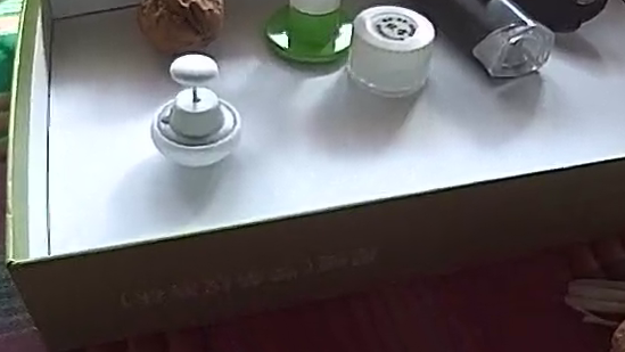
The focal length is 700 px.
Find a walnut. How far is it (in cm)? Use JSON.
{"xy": [181, 6], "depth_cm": 21.1}
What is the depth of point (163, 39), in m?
0.214
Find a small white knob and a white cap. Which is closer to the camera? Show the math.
Small white knob: pixel (196, 116), depth ≈ 18.2 cm
White cap: pixel (391, 49), depth ≈ 21.1 cm
Compare the depths: 18.2 < 21.1
Closer to the camera: small white knob
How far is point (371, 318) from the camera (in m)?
0.171
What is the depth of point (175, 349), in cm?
15.8
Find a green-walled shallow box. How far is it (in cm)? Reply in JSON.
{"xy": [199, 293], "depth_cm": 15.2}
